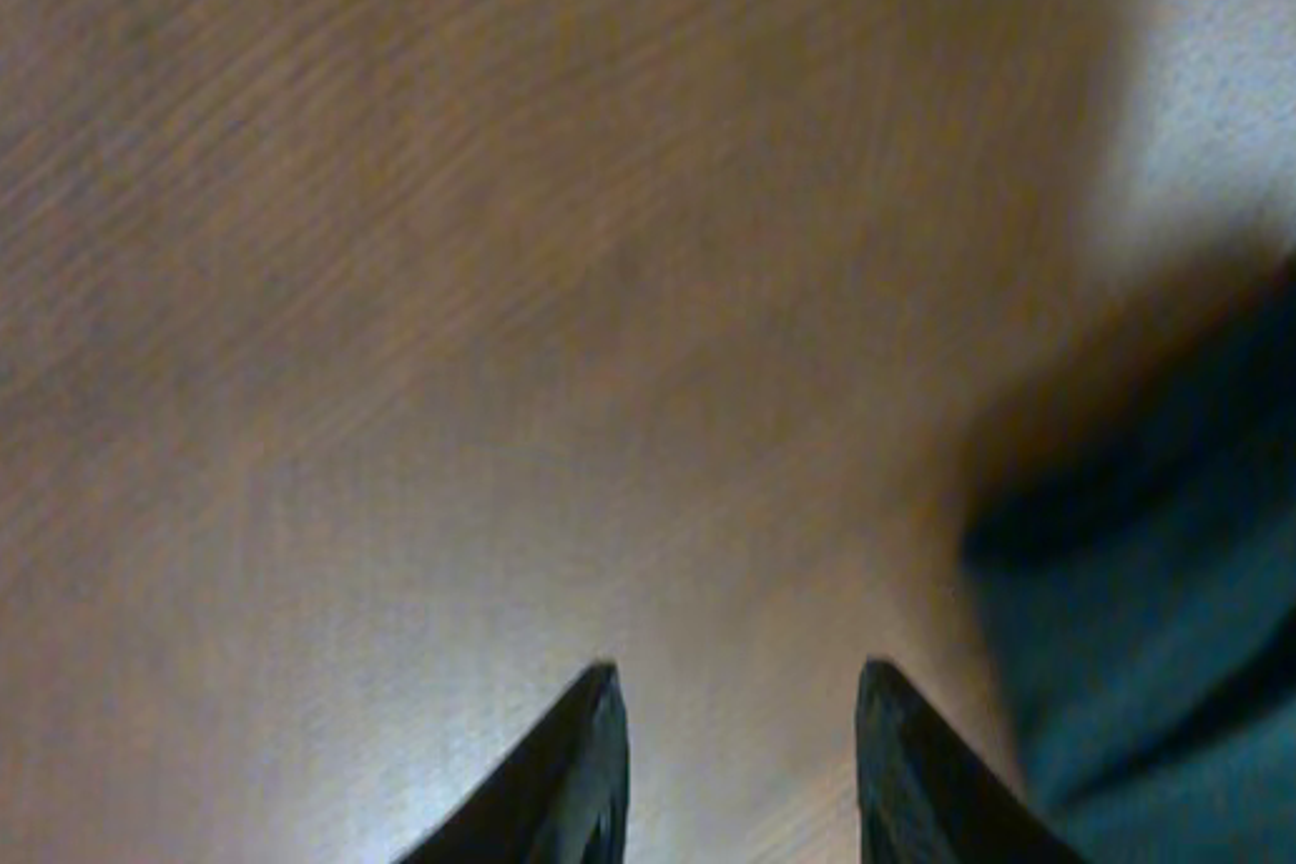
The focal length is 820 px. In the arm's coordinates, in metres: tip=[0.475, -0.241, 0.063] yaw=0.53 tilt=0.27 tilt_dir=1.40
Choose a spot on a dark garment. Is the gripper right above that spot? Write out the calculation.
Dark garment: pixel (1262, 586)
Going straight down, the gripper lands at: (684, 496)
Offset right in the picture ≈ 0.131 m
Offset up in the picture ≈ -0.027 m
Picture right, in the arm's axes = (cos(yaw), sin(yaw)) = (cos(0.53), sin(0.53)) = (0.863, 0.506)
Picture up, in the arm's axes = (-sin(yaw), cos(yaw)) = (-0.506, 0.863)
Move = offset right × picture right + offset up × picture up = 0.131 × (0.863, 0.506) + (-0.027) × (-0.506, 0.863) = (0.127, 0.043) m
Goal = tip + move = (0.475, -0.241) + (0.127, 0.043) = (0.602, -0.198) m
Length of the move = √(0.127² + 0.043²) = 0.134 m
Lined up (within 0.02 m)? 0.134 ≥ 0.02, so no
